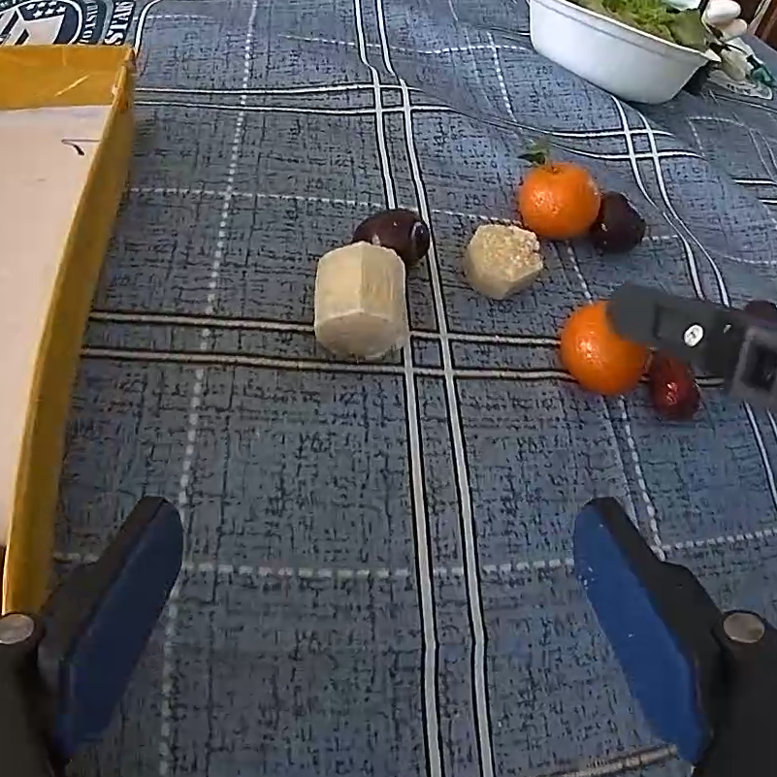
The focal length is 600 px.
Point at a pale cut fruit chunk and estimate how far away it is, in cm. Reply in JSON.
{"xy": [358, 296], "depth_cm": 19.1}
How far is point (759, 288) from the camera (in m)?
0.282
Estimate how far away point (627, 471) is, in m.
0.201
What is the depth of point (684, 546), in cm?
18.5
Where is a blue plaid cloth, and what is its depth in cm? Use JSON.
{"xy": [379, 733], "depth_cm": 13.6}
